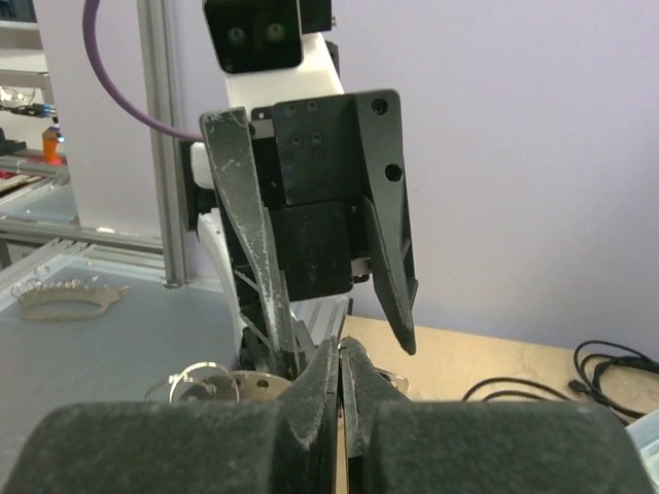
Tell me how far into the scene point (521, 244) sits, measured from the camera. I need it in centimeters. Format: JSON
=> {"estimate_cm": 67.0}
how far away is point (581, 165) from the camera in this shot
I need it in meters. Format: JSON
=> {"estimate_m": 0.607}
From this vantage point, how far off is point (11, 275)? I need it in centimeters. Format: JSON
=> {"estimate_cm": 77.1}
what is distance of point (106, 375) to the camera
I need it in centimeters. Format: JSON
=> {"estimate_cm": 58.9}
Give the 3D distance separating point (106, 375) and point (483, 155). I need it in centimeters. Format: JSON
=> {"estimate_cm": 59.2}
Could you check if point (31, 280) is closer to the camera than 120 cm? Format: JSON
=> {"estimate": true}
